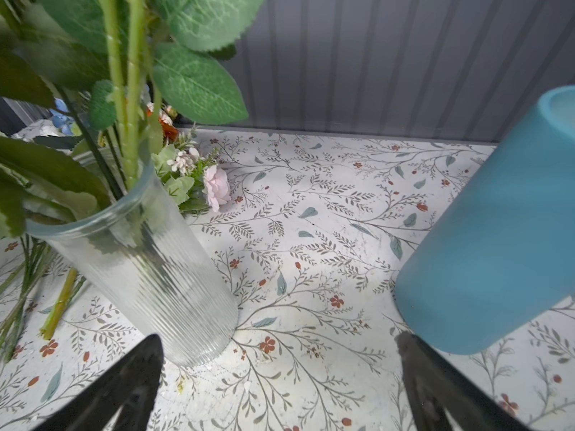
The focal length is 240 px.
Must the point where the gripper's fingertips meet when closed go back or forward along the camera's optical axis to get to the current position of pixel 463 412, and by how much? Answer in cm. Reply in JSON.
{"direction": "back", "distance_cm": 2.8}

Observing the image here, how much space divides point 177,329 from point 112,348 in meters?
0.131

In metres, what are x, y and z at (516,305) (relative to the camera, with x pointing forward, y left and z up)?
(0.167, -0.156, -0.057)

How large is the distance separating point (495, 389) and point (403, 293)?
10.6 cm

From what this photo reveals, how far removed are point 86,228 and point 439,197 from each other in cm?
43.6

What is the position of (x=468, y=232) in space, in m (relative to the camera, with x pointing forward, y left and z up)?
(0.169, -0.126, -0.011)

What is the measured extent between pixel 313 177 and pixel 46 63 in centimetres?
35.9

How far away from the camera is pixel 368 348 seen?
0.833ft

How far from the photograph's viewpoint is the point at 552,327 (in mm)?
260

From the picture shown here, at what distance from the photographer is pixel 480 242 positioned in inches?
6.39

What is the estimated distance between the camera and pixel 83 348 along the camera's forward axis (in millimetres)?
264

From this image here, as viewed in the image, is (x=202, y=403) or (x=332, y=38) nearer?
(x=202, y=403)

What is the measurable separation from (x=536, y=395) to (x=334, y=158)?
0.374m

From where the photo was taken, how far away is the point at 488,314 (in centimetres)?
18.1

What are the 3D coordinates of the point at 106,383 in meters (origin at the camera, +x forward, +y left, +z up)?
(0.064, 0.048, -0.041)

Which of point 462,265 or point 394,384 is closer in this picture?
point 462,265

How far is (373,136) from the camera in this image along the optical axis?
0.500 metres

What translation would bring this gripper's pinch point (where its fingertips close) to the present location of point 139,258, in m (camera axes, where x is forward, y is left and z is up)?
(0.049, 0.089, 0.025)

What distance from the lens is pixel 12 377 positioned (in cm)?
24.8

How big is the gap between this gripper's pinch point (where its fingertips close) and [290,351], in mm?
179

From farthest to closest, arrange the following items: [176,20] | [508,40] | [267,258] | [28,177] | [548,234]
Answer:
[508,40] → [267,258] → [548,234] → [28,177] → [176,20]

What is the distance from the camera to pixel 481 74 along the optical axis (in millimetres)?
404

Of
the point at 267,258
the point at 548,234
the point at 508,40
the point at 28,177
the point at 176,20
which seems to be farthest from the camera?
the point at 508,40

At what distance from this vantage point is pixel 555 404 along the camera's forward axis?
221 millimetres

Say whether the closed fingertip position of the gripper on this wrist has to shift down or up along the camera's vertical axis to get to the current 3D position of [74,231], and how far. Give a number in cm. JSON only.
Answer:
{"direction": "up", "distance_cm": 4.2}

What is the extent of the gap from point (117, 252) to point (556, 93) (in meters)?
0.258

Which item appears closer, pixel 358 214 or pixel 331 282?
pixel 331 282
